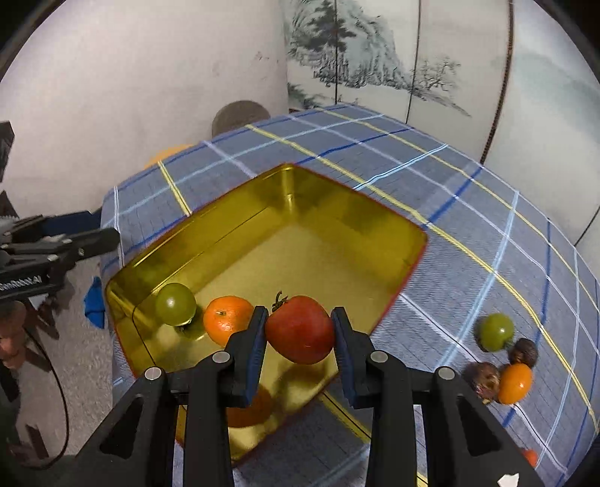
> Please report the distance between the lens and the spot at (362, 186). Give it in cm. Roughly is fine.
about 30 cm
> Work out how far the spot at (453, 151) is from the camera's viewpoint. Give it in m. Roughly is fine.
about 0.40 m
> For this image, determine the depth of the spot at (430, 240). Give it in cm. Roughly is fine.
about 23 cm
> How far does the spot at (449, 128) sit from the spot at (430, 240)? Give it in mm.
about 806 mm
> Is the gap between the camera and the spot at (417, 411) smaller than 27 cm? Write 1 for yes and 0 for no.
1
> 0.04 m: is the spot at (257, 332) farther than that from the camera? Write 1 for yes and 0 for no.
1
